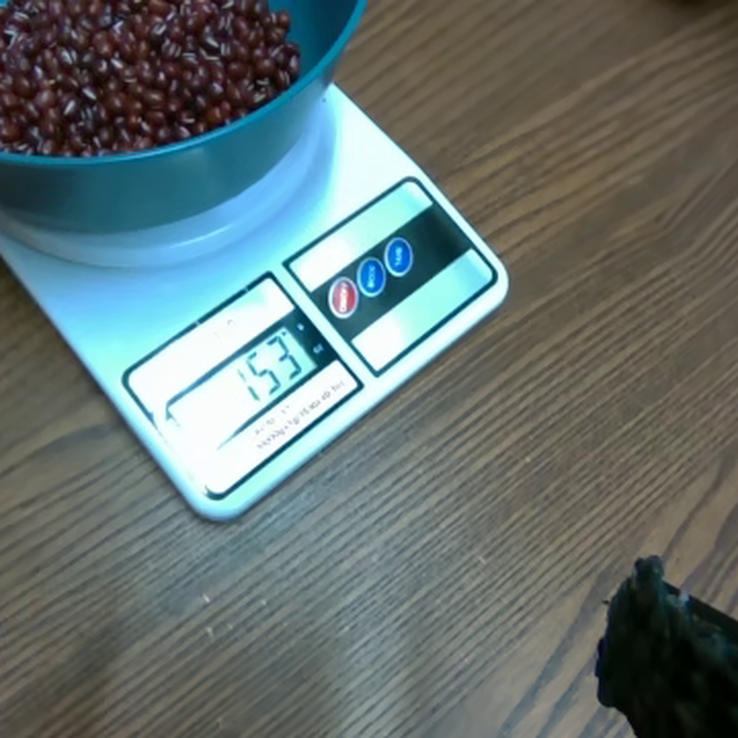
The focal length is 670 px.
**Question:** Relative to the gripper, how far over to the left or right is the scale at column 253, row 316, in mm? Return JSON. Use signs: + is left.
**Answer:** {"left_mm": 18}

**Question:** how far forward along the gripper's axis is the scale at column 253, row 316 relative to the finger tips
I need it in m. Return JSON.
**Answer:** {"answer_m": 0.156}

